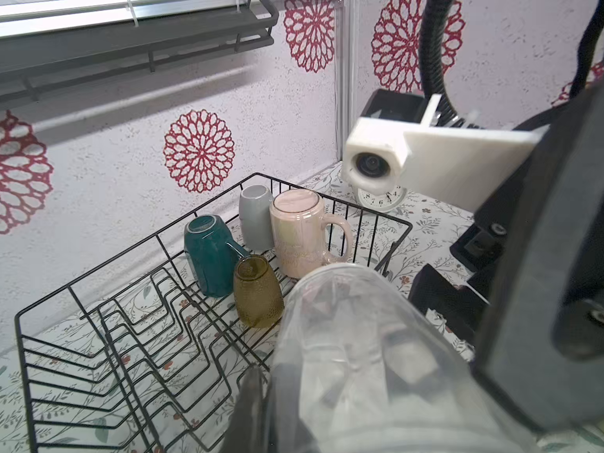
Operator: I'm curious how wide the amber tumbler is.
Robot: 6.4 cm
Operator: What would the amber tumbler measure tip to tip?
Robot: 10.0 cm
